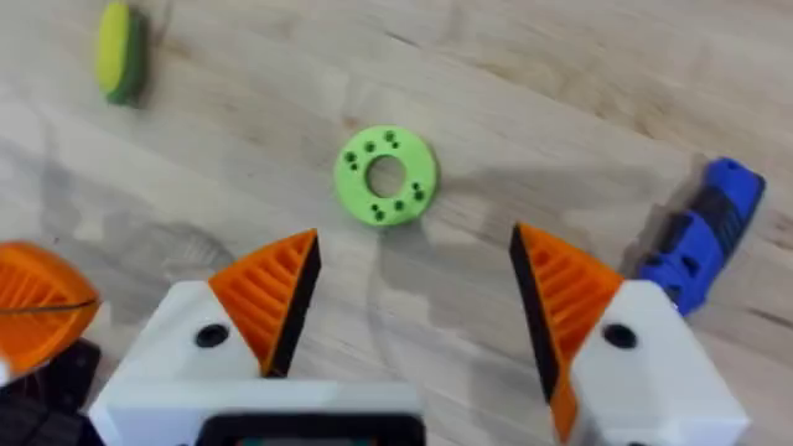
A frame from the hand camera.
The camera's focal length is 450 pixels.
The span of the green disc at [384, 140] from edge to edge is 8.9 centimetres.
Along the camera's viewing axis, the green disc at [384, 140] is 39.0 centimetres out.
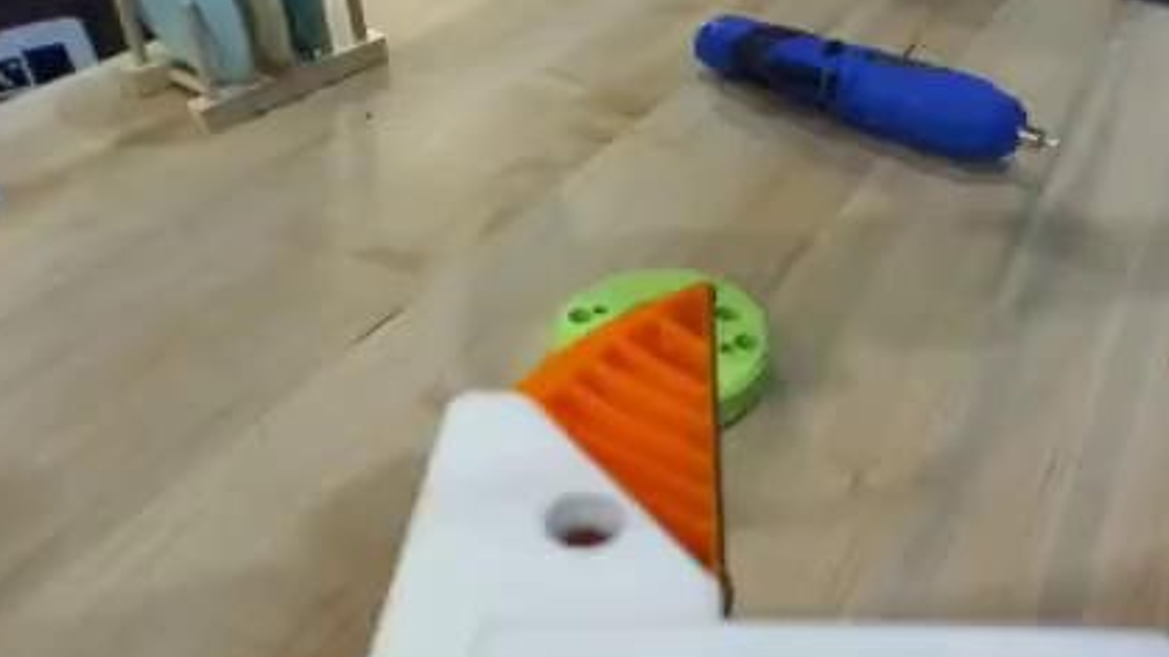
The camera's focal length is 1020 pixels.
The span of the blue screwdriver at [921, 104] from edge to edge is 4.4 centimetres.
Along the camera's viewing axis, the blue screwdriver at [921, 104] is 55.8 centimetres out.
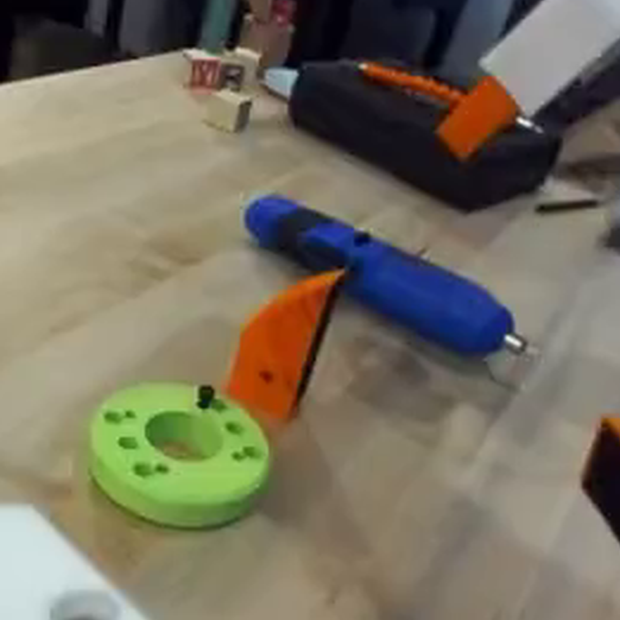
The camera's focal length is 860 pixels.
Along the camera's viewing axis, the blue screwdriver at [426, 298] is 56.1 centimetres out.
